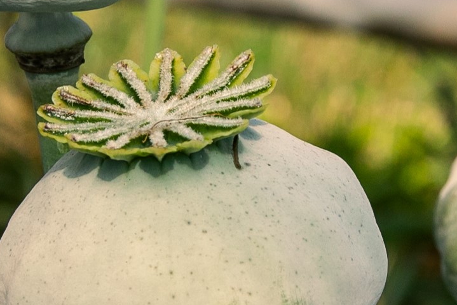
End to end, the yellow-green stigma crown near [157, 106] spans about 3 centimeters.
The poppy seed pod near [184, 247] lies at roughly 23 centimeters from the camera.
